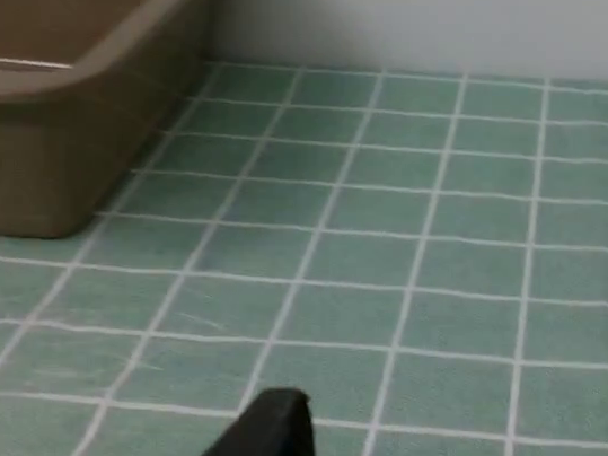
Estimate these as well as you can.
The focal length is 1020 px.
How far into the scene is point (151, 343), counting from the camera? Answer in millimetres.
414
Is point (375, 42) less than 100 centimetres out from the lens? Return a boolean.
True
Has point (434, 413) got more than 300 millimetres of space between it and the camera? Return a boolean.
True
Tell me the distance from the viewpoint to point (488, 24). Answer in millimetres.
583
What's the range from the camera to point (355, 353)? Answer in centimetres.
39.8
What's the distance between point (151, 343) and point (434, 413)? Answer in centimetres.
11.7
